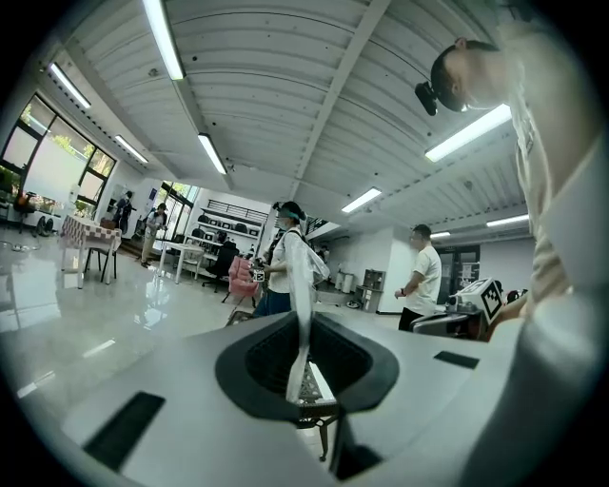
| the surface at (302, 113) distance to camera | 1.51 metres |
| the surface at (398, 211) depth from viewpoint | 3.35 metres |
| the surface at (185, 329)-the surface at (339, 198) closer to camera | the surface at (185, 329) |
| the surface at (255, 157) camera depth | 2.59 metres |
| the surface at (379, 240) camera depth | 4.62 metres |
